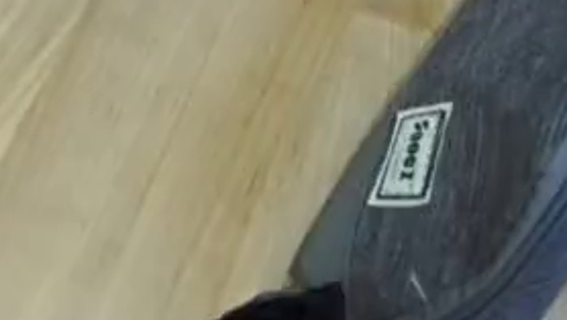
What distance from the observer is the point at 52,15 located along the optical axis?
27.7 cm

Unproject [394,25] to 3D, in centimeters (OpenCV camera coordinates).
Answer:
(4.7, -5.5, 31.4)

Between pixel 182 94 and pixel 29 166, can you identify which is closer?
pixel 29 166

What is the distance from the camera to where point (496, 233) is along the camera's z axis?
18.1 centimetres

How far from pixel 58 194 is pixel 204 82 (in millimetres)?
68

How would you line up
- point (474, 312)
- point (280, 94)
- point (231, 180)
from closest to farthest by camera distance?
1. point (474, 312)
2. point (231, 180)
3. point (280, 94)

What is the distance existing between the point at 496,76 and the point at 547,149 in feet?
0.127

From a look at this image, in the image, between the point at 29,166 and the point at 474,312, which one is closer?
the point at 474,312

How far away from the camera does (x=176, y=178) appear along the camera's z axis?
0.256m

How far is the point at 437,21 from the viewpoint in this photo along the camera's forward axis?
32.1cm

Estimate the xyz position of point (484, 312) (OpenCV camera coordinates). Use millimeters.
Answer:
(54, 41, 194)

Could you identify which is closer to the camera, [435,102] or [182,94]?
[435,102]

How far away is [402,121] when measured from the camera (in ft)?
0.754

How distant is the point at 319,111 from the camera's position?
0.931ft

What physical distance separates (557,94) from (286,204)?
103 millimetres

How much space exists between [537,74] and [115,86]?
14.3cm

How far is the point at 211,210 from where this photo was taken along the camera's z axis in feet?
0.829

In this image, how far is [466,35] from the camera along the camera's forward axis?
243 mm

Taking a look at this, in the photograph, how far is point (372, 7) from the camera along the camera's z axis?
31.6 centimetres

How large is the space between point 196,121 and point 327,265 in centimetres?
8.1

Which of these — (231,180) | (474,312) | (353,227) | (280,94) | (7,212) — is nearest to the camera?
(474,312)

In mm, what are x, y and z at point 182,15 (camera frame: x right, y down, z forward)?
(-37, -53, 290)
